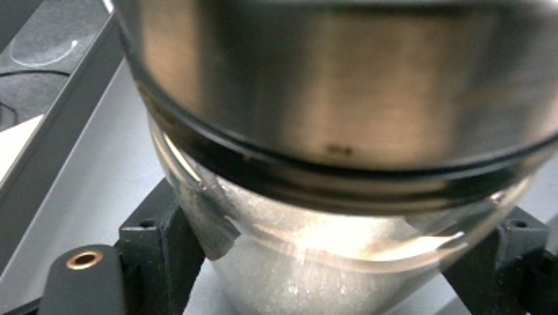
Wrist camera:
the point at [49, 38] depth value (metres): 1.677
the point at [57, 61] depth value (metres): 1.593
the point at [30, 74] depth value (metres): 1.550
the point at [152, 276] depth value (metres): 0.070
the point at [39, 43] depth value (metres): 1.660
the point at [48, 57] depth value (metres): 1.604
